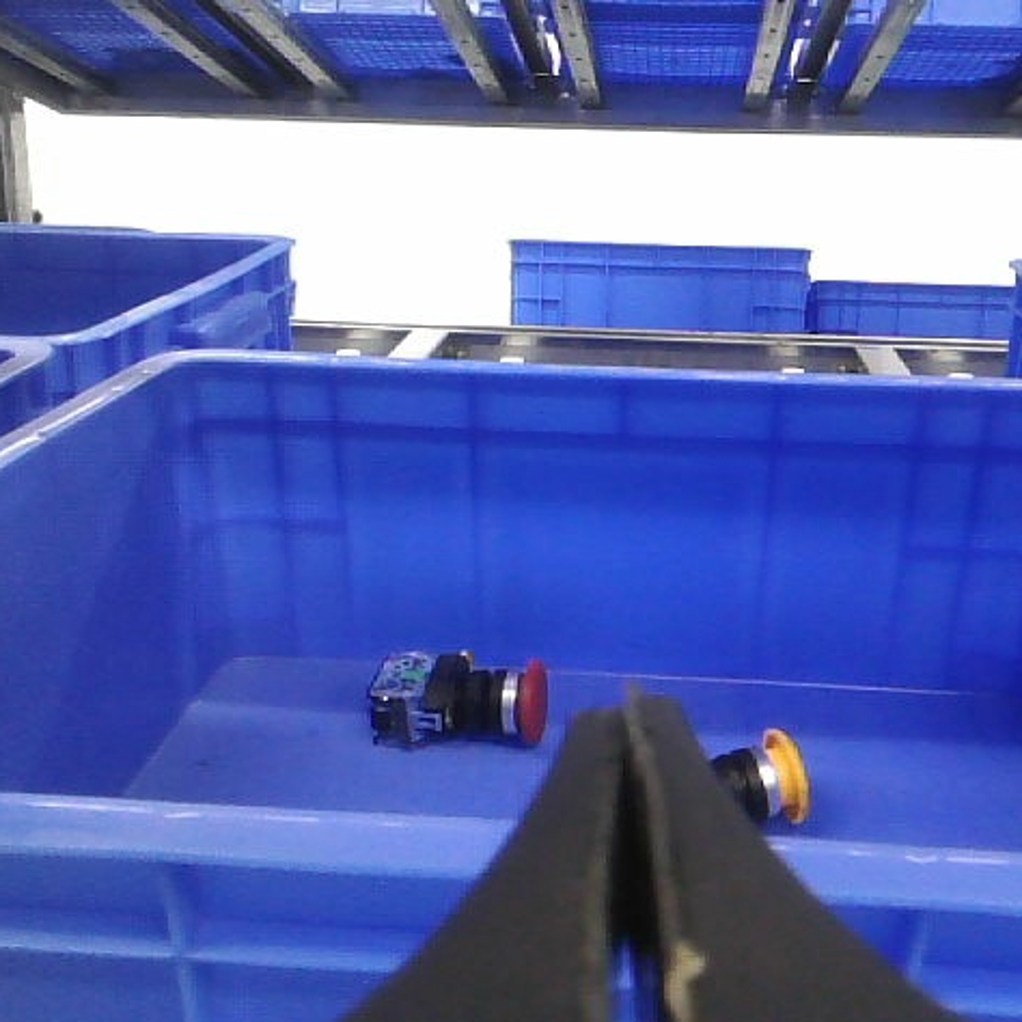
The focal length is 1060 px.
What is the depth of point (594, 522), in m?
0.505
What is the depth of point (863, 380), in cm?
47.6
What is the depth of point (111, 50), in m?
1.956
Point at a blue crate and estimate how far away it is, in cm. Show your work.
Position in the image: (565, 281)
Opposite edges: (512, 282), (808, 291)
Apparent size = √((808 − 512)² + (291 − 282)²) = 296 px
Actual size ≈ 42.3 cm
Depth = focal length × actual size ÷ apparent size = 1060 × 42.3 ÷ 296 = 151.5 cm
